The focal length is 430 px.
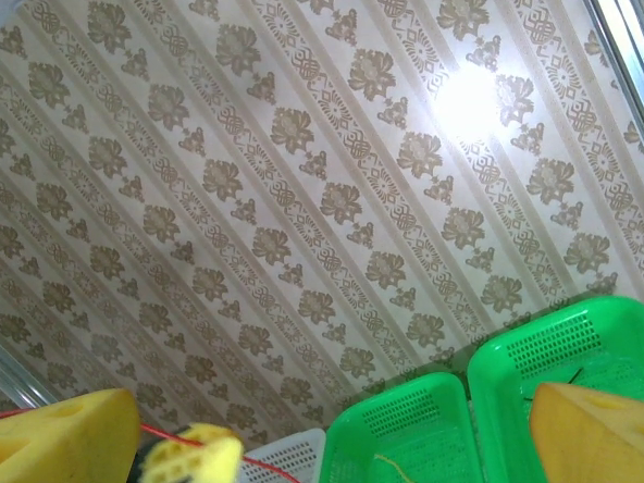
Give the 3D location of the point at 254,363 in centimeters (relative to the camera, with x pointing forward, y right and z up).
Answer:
(81.3, -13.0, -23.4)

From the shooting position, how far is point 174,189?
701 mm

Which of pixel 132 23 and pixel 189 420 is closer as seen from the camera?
pixel 132 23

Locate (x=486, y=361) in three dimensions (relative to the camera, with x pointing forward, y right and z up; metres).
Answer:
(0.683, 0.269, -0.196)

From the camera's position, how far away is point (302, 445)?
0.776 meters

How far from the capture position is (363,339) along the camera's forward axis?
2.489 ft

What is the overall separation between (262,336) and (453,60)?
1.816 feet

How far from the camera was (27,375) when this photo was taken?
35.11 inches

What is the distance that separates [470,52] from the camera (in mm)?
567

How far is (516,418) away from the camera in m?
0.634

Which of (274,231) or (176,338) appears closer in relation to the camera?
(274,231)

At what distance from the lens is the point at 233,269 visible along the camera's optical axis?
742mm

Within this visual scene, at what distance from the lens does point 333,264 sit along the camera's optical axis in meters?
0.713

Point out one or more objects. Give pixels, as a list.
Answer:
- yellow-olive cable [407, 475]

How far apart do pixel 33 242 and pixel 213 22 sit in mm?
519

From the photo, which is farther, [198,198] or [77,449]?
[198,198]

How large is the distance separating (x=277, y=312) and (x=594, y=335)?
0.517 m

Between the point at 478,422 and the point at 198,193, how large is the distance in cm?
54.4
